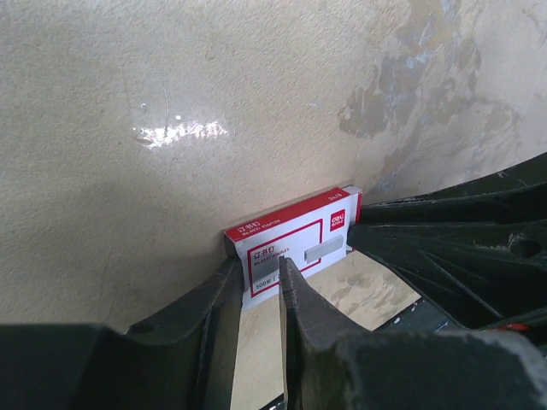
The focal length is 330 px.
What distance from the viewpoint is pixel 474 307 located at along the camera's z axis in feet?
0.534

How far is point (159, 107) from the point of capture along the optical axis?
105 millimetres

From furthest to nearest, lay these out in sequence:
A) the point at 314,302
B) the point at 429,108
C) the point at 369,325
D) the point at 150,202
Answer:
the point at 369,325 → the point at 429,108 → the point at 150,202 → the point at 314,302

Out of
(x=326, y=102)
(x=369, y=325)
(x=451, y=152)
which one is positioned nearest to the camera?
(x=326, y=102)

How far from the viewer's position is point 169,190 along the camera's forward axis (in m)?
0.119

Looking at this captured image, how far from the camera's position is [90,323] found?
0.394 ft

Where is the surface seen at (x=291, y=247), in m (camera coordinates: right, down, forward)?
(0.006, 0.018, 0.155)

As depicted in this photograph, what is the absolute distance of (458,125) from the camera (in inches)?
8.93

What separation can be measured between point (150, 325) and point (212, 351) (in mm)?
15

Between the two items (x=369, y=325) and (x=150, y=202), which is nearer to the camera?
(x=150, y=202)

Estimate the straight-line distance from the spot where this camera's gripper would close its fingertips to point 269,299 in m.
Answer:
0.038

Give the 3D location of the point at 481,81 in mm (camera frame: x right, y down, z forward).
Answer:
(137, -85, 222)

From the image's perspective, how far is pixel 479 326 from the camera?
0.161 metres

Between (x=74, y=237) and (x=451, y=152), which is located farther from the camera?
(x=451, y=152)

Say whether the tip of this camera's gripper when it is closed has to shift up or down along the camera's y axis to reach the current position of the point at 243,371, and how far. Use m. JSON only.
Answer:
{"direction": "down", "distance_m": 0.070}

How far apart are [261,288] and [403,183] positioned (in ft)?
0.389

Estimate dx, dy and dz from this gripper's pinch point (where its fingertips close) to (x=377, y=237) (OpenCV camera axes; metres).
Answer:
(0.057, -0.010, 0.017)

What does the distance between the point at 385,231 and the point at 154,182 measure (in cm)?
11.0

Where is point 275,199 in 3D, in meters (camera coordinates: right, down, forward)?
(-0.002, -0.004, 0.151)

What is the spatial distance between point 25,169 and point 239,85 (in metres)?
0.071

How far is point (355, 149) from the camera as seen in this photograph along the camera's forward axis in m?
0.171

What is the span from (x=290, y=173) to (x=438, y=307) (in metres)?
0.105

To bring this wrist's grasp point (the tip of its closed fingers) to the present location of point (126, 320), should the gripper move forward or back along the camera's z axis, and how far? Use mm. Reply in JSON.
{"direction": "back", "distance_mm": 19}

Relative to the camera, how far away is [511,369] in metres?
0.031

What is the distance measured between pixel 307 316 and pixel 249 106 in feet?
0.262

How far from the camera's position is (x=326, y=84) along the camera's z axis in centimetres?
14.3

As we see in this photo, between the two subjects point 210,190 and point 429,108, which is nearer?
point 210,190
